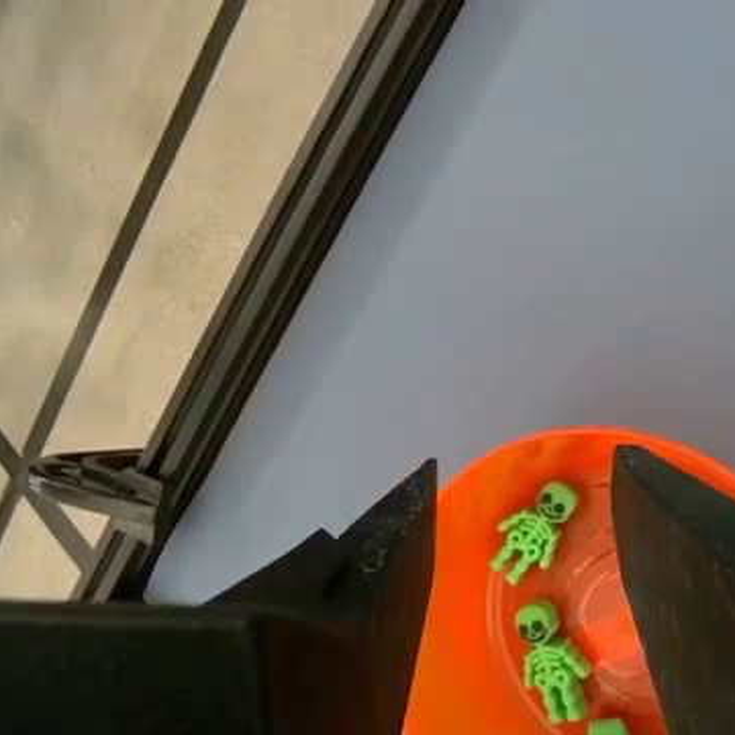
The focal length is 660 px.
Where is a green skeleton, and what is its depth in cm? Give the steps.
Position in the image: (531, 529)
Opposite edges: (516, 513), (554, 551)
Apparent size = √((554 - 516)² + (551 - 513)²) = 54 px
Actual size ≈ 1.5 cm
Distance = focal length × actual size / apparent size = 660 × 1.5 / 54 = 18.3 cm
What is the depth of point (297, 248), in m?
0.247
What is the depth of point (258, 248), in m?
0.251
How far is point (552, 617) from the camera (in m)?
0.193
